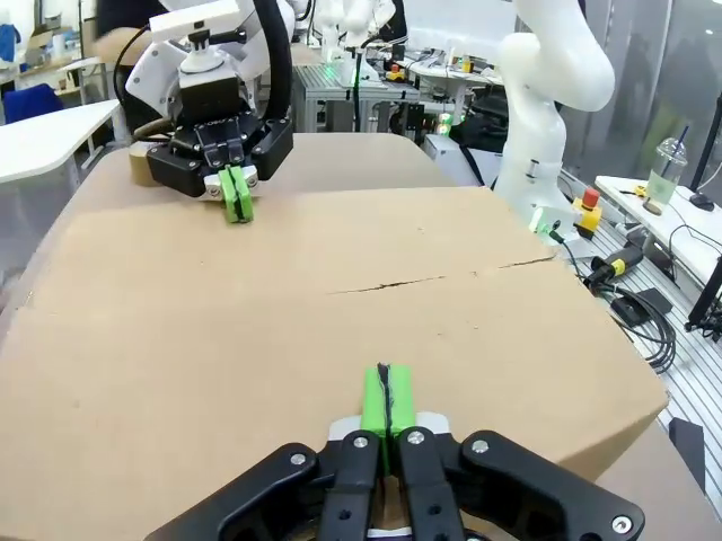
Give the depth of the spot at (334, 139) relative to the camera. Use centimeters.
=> 73.3 centimeters.
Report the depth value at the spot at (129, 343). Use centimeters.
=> 17.7 centimeters.
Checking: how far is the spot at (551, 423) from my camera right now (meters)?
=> 0.159 meters.
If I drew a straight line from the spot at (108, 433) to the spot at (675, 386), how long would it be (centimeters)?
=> 69.4 centimeters.
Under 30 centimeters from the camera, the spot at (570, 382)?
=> Yes.
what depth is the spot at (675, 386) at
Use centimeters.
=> 48.1 centimeters.
